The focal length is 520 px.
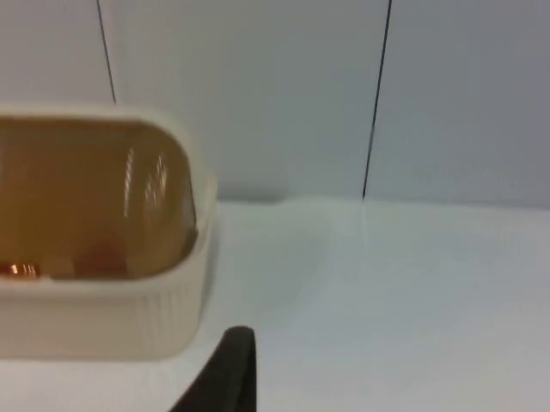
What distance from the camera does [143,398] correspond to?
0.538 meters

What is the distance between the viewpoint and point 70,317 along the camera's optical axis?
53.4cm

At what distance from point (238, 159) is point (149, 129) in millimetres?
327

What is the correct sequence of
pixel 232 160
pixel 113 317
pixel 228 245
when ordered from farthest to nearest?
pixel 232 160
pixel 228 245
pixel 113 317

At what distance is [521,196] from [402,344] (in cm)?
40.5

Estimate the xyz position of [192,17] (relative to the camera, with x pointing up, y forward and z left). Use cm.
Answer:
(28.0, 72.5, 11.2)

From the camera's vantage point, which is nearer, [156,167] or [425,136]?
[156,167]

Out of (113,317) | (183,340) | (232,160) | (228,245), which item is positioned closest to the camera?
(113,317)

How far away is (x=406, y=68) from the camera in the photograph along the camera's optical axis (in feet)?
2.430

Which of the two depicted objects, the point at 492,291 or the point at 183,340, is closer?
the point at 183,340

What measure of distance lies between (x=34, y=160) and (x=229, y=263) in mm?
286

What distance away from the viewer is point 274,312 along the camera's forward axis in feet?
2.109

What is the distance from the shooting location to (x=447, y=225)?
0.804 m

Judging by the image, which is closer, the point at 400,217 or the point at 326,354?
the point at 326,354

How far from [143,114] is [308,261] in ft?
1.004

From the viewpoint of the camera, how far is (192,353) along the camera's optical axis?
0.588 m

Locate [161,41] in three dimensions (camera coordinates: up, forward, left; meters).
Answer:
(0.255, 0.748, 0.160)

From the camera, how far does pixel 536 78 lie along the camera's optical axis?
2.411 ft

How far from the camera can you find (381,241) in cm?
76.7

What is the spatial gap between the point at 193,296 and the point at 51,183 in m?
0.186

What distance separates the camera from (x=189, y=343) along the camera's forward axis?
600 millimetres

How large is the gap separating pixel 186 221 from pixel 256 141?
1.029ft

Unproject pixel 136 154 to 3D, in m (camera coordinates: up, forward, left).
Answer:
(0.067, 0.532, 0.139)
